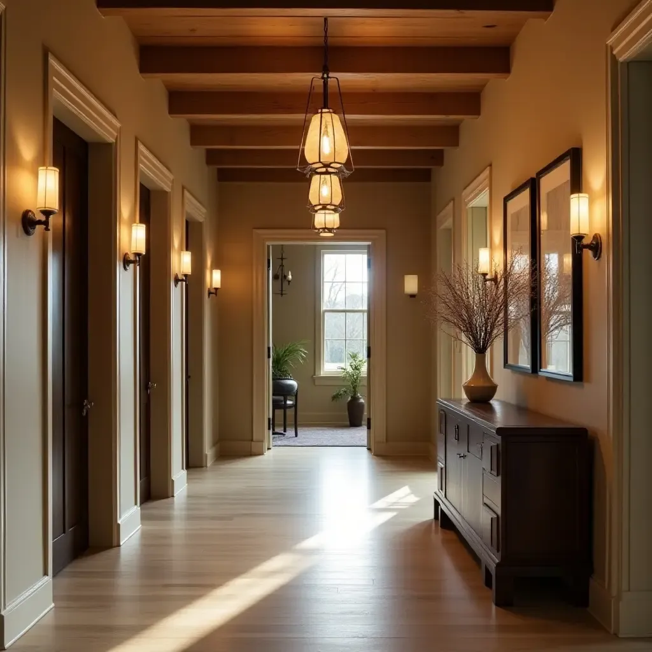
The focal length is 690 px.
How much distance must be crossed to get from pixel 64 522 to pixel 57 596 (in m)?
0.57

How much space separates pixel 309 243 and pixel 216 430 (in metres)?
2.51

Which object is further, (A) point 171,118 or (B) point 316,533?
(A) point 171,118

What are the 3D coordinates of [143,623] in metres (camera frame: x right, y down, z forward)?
(-0.86, 1.41, 3.28)

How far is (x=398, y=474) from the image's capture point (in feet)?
23.1

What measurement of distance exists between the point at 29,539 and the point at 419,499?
138 inches

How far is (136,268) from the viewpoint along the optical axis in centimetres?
495

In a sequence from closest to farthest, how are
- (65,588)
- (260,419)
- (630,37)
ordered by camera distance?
(630,37) → (65,588) → (260,419)

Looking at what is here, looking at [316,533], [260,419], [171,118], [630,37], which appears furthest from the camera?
[260,419]

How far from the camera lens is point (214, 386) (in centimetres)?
799

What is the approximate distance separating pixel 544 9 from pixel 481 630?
3430 millimetres

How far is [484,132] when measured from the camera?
574 cm

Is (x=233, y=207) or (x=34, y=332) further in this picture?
(x=233, y=207)

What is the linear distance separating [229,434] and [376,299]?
2399 mm

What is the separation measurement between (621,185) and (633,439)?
116cm

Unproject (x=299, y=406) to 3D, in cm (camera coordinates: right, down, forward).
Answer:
(-43, 130, 1118)

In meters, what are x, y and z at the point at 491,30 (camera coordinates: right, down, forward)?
(1.13, -2.02, 4.72)

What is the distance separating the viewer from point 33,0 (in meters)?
3.26

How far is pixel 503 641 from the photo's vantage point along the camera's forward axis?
3.10 m

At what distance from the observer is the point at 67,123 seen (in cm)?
406

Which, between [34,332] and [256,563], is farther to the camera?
[256,563]

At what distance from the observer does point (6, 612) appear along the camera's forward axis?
2.98 m

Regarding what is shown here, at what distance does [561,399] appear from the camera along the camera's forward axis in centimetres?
385
